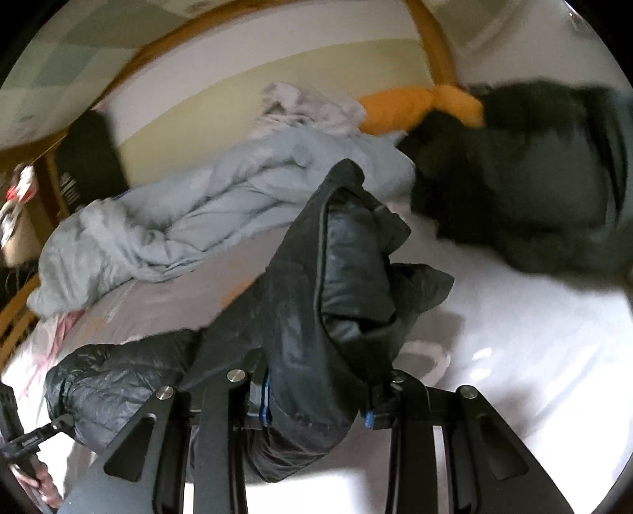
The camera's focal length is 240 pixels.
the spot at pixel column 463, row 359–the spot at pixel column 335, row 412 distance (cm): 18
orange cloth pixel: column 419, row 108
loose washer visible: NO
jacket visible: YES
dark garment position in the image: column 514, row 178
